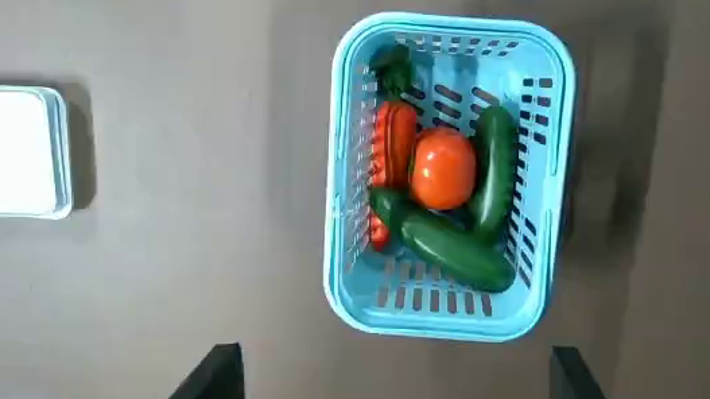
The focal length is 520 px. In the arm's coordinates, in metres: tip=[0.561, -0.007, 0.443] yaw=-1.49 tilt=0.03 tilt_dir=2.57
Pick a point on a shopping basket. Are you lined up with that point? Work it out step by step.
Shopping basket: pixel (349, 310)
Where the gripper would land: (428, 171)
Offset right in the image ≈ -0.070 m
Offset up in the image ≈ -0.115 m
Image right, in the arm's axes = (cos(yaw), sin(yaw)) = (cos(-1.49), sin(-1.49)) = (0.081, -0.997)
Image up, in the arm's axes = (-sin(yaw), cos(yaw)) = (0.997, 0.081)
Move = offset right · image right + offset up · image up = -0.070 · (0.081, -0.997) + (-0.115) · (0.997, 0.081) = (-0.120, 0.060) m
Target = tip + move = (0.561, -0.007) + (-0.120, 0.060) = (0.441, 0.053) m
Distance to move = √((-0.120)² + 0.060²) = 0.134 m
Lined up (within 0.02 m)? 0.134 ≥ 0.02, so no
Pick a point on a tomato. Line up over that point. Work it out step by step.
Tomato: pixel (443, 169)
Where the gripper would land: (428, 171)
Offset right in the image ≈ 0.015 m
Offset up in the image ≈ 0.003 m
Image right, in the arm's axes = (cos(yaw), sin(yaw)) = (cos(-1.49), sin(-1.49)) = (0.081, -0.997)
Image up, in the arm's axes = (-sin(yaw), cos(yaw)) = (0.997, 0.081)
Move = offset right · image right + offset up · image up = 0.015 · (0.081, -0.997) + 0.003 · (0.997, 0.081) = (0.004, -0.015) m
Target = tip + move = (0.561, -0.007) + (0.004, -0.015) = (0.565, -0.022) m
Distance to move = √(0.004² + (-0.015)²) = 0.016 m
Lined up before the move (within 0.02 m)? 0.016 < 0.02, so yes
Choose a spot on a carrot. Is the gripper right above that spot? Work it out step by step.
Carrot: pixel (390, 151)
Where the gripper would land: (428, 171)
Offset right in the image ≈ -0.041 m
Offset up in the image ≈ 0.016 m
Image right, in the arm's axes = (cos(yaw), sin(yaw)) = (cos(-1.49), sin(-1.49)) = (0.081, -0.997)
Image up, in the arm's axes = (-sin(yaw), cos(yaw)) = (0.997, 0.081)
Move = offset right · image right + offset up · image up = -0.041 · (0.081, -0.997) + 0.016 · (0.997, 0.081) = (0.013, 0.042) m
Target = tip + move = (0.561, -0.007) + (0.013, 0.042) = (0.574, 0.035) m
Distance to move = √(0.013² + 0.042²) = 0.044 m
Lined up (within 0.02 m)? 0.044 ≥ 0.02, so no
